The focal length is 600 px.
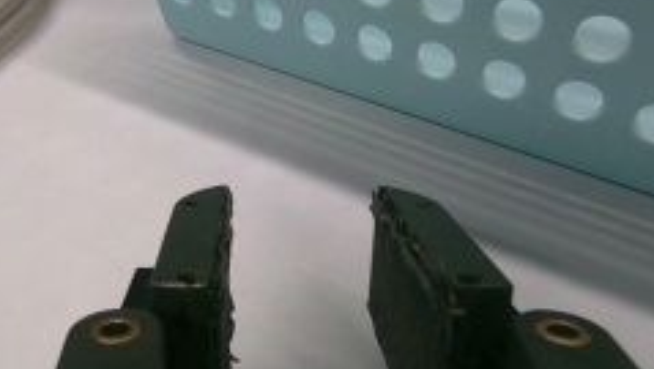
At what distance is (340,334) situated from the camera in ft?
0.393

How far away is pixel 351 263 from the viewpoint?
0.130m

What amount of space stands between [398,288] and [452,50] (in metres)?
0.064

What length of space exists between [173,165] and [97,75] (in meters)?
0.049

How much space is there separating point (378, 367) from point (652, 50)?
0.243 ft

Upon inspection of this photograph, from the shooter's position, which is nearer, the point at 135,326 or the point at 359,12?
the point at 135,326

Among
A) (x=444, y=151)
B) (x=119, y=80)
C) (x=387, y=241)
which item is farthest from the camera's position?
(x=119, y=80)

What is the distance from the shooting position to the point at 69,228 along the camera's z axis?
14.0 centimetres

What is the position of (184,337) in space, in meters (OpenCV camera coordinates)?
(-0.017, 0.019, 0.070)

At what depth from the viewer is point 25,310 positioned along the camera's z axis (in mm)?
126

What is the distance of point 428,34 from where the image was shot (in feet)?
0.432

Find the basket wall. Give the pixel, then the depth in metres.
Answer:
[521, 34], 0.121 metres

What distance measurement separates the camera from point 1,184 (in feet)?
0.491

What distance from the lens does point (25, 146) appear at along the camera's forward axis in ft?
0.519

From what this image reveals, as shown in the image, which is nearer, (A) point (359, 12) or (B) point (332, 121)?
(A) point (359, 12)

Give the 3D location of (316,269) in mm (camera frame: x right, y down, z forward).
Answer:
(-3, 18, 130)

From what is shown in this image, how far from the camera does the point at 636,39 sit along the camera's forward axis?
110 millimetres
